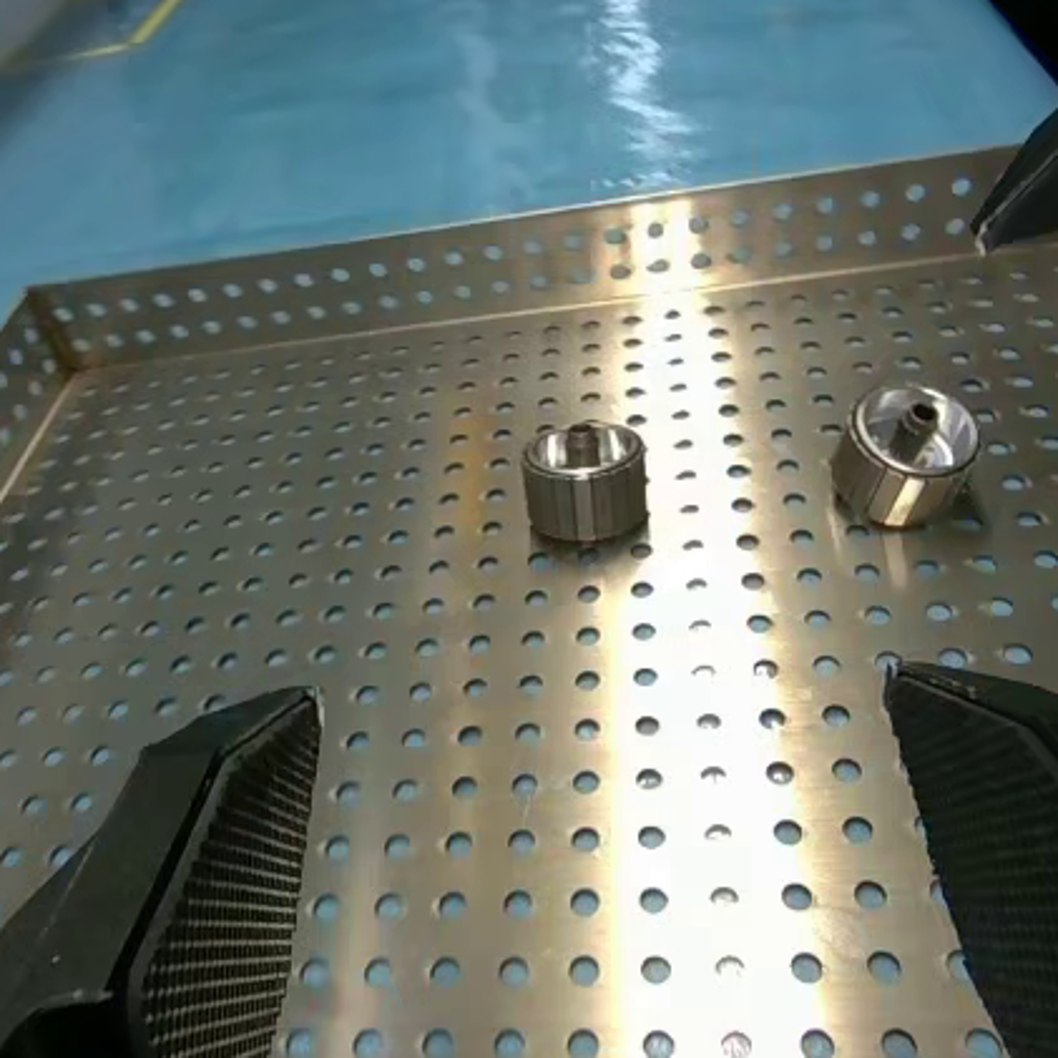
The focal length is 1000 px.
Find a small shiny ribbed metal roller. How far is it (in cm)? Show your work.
Location: (586, 466)
Opposite edges: (582, 423), (587, 541)
Apparent span = √((587 - 582)² + (541 - 423)²) = 118 px
Physical span ≈ 3.6 cm
Distance from the camera = focal length · physical span / apparent span = 1000 · 3.6 / 118 = 30.5 cm
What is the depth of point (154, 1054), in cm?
6.4
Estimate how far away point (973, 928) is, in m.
0.090
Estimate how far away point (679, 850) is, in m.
0.229
